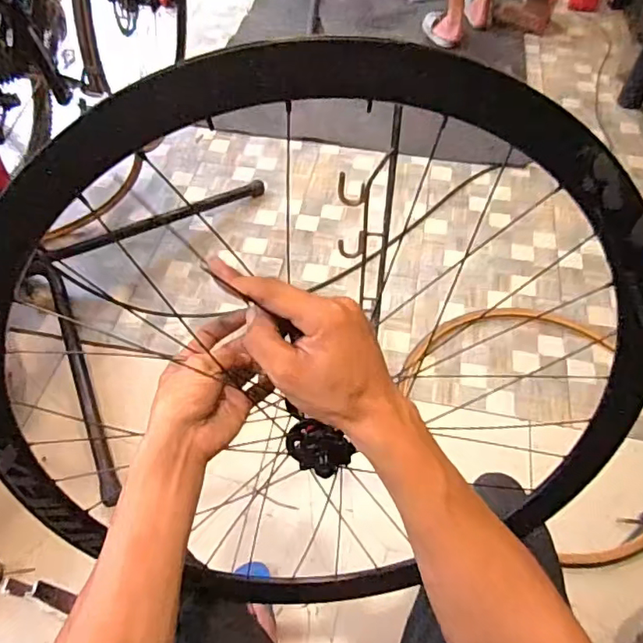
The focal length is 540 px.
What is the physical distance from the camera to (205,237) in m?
1.681

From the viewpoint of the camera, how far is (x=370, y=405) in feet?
1.203

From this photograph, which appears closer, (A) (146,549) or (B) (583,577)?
(A) (146,549)

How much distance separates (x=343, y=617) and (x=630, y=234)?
2.987 ft

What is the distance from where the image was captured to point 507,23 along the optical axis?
2.454 metres

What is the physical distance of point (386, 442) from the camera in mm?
370

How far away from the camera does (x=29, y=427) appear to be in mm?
1189

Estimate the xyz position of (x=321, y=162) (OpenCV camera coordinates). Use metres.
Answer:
(-0.006, -0.547, 1.888)

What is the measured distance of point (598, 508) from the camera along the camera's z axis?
1.179m

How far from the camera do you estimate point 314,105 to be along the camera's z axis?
6.692 ft

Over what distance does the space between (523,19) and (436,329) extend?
1.736 metres

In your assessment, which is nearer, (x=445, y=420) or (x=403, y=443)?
(x=403, y=443)

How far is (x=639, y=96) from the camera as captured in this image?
209.2cm

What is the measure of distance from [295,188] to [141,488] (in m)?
1.486

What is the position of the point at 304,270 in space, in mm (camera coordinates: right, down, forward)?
(-54, -147, 1572)

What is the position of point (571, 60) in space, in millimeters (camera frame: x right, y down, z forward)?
(1036, -1087, 2329)

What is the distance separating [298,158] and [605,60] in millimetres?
1438

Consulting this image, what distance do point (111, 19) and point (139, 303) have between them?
27.32 inches

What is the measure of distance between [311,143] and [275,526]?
4.452 ft

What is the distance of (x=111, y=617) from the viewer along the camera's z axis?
37.3 cm

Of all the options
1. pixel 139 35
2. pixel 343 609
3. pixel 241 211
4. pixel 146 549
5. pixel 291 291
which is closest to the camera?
pixel 291 291

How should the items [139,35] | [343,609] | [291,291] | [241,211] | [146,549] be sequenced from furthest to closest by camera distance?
[241,211] → [139,35] → [343,609] → [146,549] → [291,291]

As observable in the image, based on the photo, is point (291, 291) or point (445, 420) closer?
point (291, 291)
